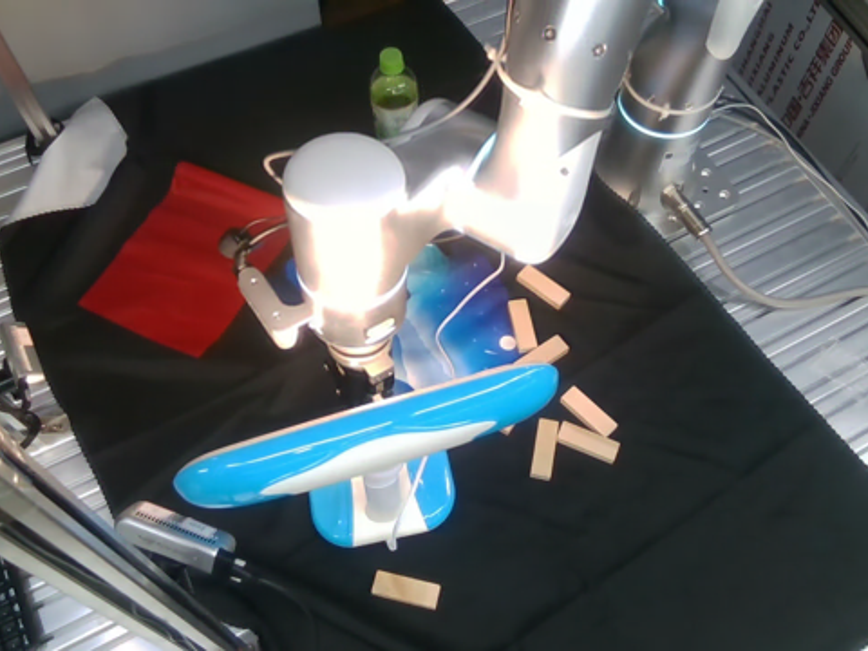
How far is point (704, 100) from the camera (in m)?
1.04
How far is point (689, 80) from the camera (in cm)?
100.1
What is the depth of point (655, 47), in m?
0.99
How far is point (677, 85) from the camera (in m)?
1.01
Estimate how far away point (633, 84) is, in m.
1.05
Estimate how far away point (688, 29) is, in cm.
94.3
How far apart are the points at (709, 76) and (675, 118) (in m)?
0.07
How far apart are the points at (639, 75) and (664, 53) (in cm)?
5.4
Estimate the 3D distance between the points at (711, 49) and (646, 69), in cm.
8.8
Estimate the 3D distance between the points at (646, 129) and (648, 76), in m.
0.08
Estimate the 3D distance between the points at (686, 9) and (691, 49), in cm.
5.6
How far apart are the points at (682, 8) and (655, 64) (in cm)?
9.2
